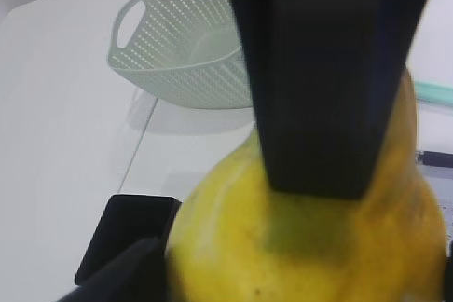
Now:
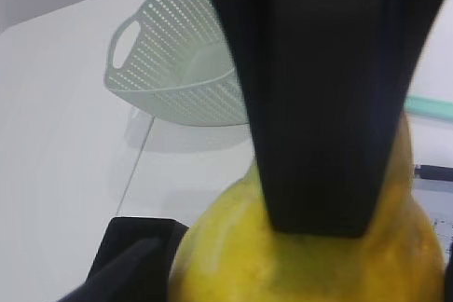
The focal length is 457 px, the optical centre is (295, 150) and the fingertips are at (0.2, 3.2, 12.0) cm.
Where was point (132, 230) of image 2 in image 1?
[131, 205]
